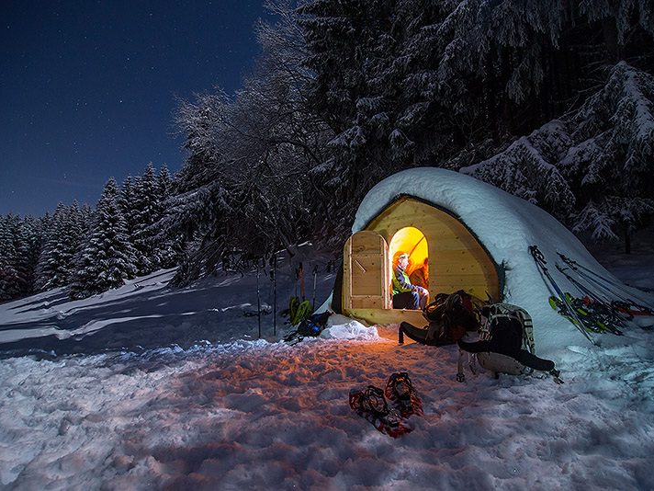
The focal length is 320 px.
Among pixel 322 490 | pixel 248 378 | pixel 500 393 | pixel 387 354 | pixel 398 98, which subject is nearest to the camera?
pixel 322 490

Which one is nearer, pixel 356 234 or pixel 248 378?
pixel 248 378

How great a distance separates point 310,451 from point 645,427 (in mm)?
2154

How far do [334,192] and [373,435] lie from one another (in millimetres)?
11464

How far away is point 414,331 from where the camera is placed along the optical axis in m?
4.81

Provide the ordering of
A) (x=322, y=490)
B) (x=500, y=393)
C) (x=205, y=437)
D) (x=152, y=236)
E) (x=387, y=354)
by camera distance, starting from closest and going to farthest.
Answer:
(x=322, y=490) < (x=205, y=437) < (x=500, y=393) < (x=387, y=354) < (x=152, y=236)

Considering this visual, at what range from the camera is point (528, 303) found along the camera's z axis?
4141 millimetres

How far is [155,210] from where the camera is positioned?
2592cm

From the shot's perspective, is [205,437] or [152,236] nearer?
[205,437]

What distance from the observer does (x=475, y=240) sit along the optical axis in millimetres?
5094

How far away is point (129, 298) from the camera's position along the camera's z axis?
45.6 feet

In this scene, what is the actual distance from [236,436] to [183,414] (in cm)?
66

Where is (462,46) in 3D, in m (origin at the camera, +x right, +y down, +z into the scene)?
(3.67, -5.37, 8.53)

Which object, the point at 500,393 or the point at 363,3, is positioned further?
the point at 363,3

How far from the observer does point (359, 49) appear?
11.9 m

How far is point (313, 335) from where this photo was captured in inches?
226

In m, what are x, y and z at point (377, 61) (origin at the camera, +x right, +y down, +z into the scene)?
(1.85, -6.61, 11.43)

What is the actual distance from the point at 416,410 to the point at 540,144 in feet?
28.2

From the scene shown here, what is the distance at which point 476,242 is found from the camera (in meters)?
5.09

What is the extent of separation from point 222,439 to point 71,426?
1.22 meters

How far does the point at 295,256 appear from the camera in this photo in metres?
14.6

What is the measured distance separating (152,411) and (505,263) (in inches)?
178

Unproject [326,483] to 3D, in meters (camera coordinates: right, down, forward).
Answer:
(0.00, 1.32, 1.78)
